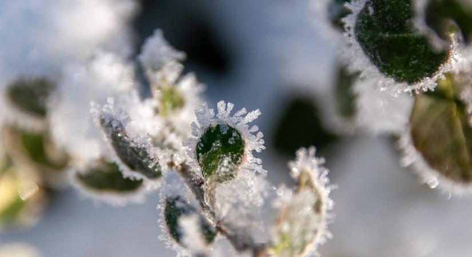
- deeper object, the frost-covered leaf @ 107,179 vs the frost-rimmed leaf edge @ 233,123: The frost-covered leaf
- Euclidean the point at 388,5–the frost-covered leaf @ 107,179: 8.0 cm
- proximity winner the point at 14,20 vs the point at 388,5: The point at 388,5
